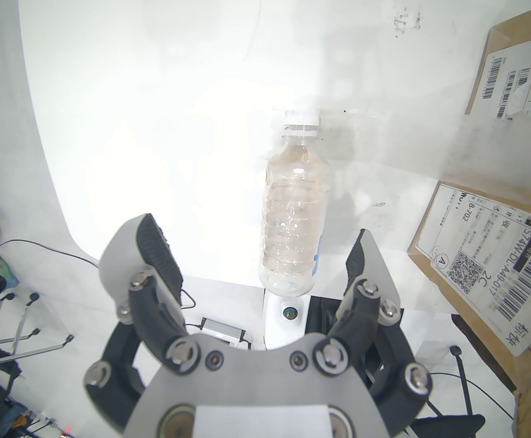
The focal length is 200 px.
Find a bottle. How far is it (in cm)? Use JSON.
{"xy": [296, 208], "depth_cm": 17.7}
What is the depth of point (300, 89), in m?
0.183
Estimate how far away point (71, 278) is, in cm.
127.6
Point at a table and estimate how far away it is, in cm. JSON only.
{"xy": [146, 125], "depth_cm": 21.6}
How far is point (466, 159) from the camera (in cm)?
18.7
